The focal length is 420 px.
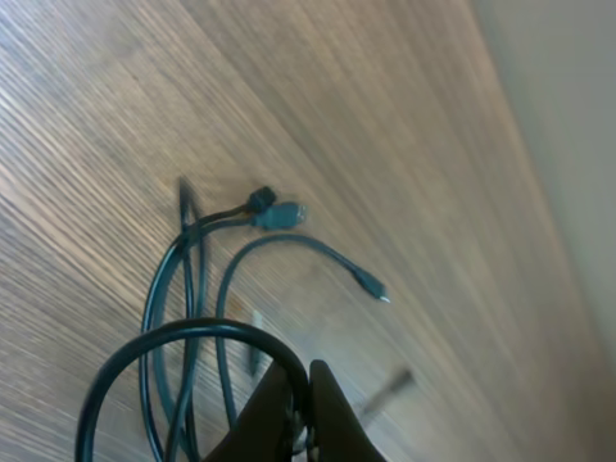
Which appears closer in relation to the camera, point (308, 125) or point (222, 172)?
point (222, 172)

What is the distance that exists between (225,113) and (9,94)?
0.334 ft

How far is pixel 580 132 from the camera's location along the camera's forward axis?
1.361ft

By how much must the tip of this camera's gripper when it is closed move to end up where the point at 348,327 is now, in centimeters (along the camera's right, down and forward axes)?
(3.1, 3.7, 21.0)

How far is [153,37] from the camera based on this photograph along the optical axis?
8.29 inches

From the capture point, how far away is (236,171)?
0.797 feet

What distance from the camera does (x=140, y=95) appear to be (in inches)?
8.19

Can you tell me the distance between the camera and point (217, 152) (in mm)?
235

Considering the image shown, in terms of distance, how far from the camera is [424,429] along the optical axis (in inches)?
14.55

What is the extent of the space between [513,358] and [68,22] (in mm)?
501

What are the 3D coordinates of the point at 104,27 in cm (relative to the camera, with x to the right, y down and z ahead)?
(-9.7, -9.7, 19.6)

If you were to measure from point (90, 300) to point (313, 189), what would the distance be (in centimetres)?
14.9

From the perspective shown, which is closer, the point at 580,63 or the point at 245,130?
the point at 245,130

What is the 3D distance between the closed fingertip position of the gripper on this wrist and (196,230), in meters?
0.152

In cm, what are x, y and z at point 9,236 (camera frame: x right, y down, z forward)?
(-12.9, 0.2, 17.8)

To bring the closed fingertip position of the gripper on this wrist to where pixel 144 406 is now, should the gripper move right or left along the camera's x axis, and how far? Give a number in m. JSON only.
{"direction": "left", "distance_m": 0.084}

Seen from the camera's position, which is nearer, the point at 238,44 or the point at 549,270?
the point at 238,44

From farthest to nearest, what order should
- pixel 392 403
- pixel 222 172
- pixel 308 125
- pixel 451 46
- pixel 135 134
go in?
1. pixel 451 46
2. pixel 392 403
3. pixel 308 125
4. pixel 222 172
5. pixel 135 134

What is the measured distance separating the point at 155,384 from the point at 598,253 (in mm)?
534

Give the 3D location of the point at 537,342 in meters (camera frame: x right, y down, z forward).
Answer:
(0.277, 0.134, 0.502)

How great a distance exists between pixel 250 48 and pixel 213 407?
21.2cm

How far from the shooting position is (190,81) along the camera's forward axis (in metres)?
0.223

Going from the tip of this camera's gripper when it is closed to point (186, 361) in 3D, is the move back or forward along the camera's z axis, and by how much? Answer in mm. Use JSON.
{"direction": "forward", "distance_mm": 133}

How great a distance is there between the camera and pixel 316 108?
0.277 metres

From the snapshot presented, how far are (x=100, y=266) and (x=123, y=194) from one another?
37mm

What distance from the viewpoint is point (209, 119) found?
9.11 inches

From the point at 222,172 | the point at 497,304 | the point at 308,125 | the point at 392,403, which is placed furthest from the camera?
the point at 497,304
